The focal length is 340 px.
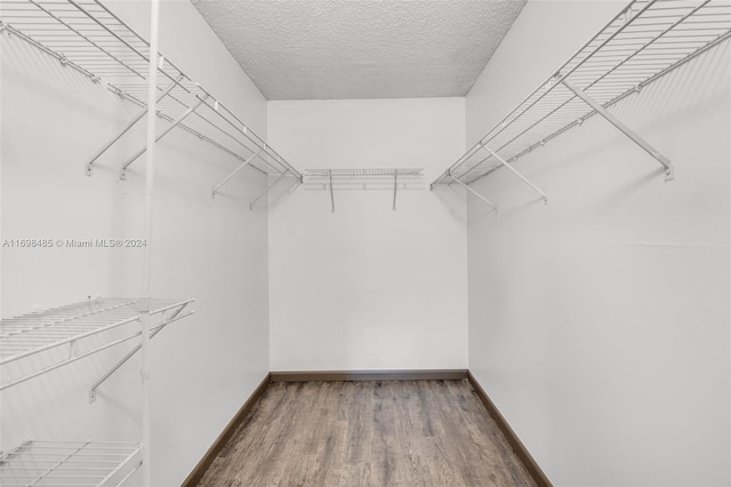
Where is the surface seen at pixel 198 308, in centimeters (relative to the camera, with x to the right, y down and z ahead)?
(-87, 34, 176)

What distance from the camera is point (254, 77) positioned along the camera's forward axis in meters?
2.52

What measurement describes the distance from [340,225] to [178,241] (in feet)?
4.92

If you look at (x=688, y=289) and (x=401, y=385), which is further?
(x=401, y=385)

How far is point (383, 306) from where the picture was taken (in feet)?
9.57

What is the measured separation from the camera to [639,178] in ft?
3.42

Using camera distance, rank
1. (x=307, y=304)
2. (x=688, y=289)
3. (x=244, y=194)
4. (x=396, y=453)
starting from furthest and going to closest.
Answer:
1. (x=307, y=304)
2. (x=244, y=194)
3. (x=396, y=453)
4. (x=688, y=289)

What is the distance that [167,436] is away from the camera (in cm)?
150

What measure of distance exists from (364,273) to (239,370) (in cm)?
122

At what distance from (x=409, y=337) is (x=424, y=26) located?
2.27 metres

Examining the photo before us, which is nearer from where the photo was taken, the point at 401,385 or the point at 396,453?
the point at 396,453

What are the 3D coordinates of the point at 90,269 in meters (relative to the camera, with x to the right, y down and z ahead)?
(-0.90, 0.08, 1.11)

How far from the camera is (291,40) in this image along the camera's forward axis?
206 centimetres

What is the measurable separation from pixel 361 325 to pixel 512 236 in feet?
4.90

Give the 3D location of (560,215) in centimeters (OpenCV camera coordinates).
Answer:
(85, -12, 147)

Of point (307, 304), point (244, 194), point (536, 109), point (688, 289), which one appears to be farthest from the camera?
point (307, 304)

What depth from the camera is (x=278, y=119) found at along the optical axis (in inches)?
116

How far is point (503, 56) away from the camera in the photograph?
6.78 feet

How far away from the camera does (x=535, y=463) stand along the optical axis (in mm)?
1686

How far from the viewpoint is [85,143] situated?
1.07 metres

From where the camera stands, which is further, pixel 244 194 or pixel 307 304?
pixel 307 304

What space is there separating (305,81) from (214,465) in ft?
8.52

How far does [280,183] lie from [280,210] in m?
0.24
